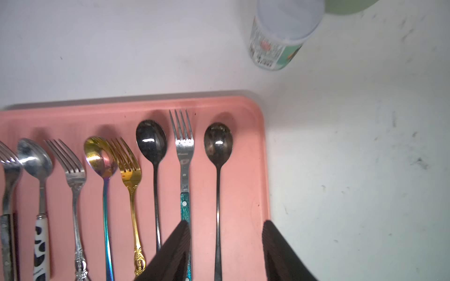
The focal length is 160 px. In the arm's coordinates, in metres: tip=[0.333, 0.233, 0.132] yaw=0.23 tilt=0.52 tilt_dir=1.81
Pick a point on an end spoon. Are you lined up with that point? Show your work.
End spoon: pixel (218, 143)
Spot straight below the gripper: (227, 184)
Error right in the image ≈ -0.012 m
Error up in the image ≈ 0.051 m
Image right, in the arm's axes = (cos(yaw), sin(yaw)) = (cos(0.23), sin(0.23)) = (0.974, 0.228)
Image up, in the arm's axes = (-sin(yaw), cos(yaw)) = (-0.228, 0.974)
Move = error right · image right + error up · image up = -0.012 · (0.974, 0.228) + 0.051 · (-0.228, 0.974) = (-0.023, 0.047) m
Target = tip + move = (0.333, 0.233) + (-0.023, 0.047) = (0.310, 0.280) m
Distance to move = √((-0.023)² + 0.047²) = 0.052 m
Lined up (within 0.02 m)? 0.052 ≥ 0.02, so no
